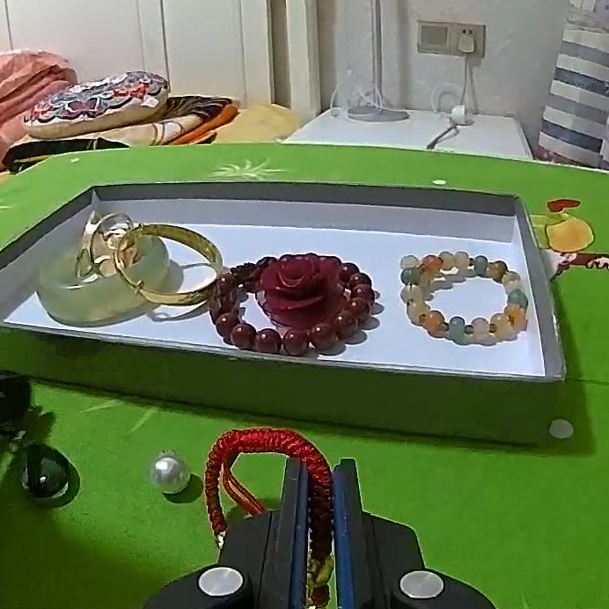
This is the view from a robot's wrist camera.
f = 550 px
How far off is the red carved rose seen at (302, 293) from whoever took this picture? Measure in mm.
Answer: I'd estimate 244 millimetres.
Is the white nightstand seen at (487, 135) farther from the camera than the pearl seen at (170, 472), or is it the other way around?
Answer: That would be the white nightstand.
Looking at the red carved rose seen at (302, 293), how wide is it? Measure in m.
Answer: I'd say 0.040 metres.
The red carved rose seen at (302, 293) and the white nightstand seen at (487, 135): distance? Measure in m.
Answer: About 1.040 metres.
